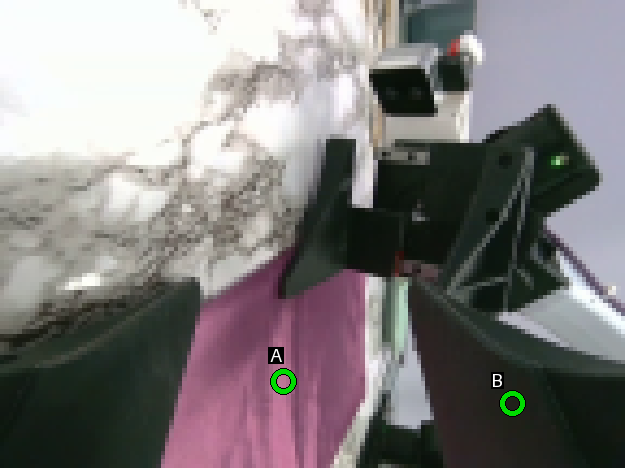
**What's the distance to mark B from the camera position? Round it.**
about 3 inches

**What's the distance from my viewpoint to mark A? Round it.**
about 10 inches

